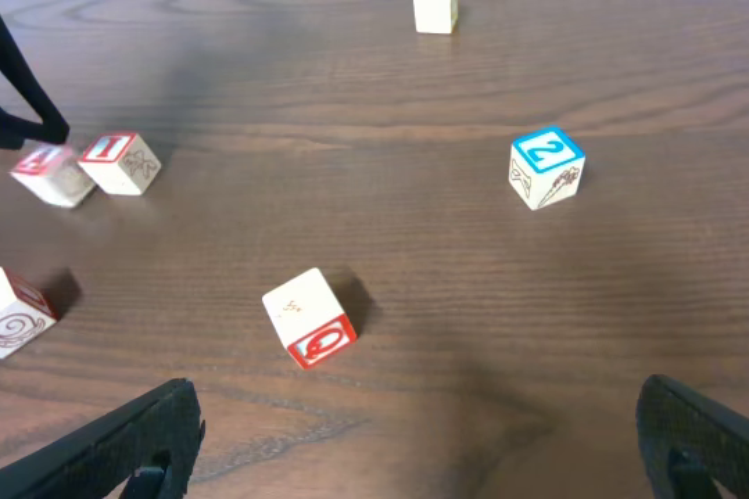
[request] If I crop a thin strip at a time from the right side, which of the swirl drawing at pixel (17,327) or the block at pixel (307,313) stays in the picture longer?
A. the swirl drawing
B. the block
[reply] A. the swirl drawing
[request] Reading the image from right to left, which do you come to first, the white cube at pixel (547,164) or the swirl drawing?
A. the swirl drawing
B. the white cube
[reply] B. the white cube
[request] If the white cube at pixel (547,164) were shoved sideways into the block at pixel (307,313), which side of the white cube at pixel (547,164) would take the hit, left or right, as the camera sees it?
A. left
B. right
[reply] A. left
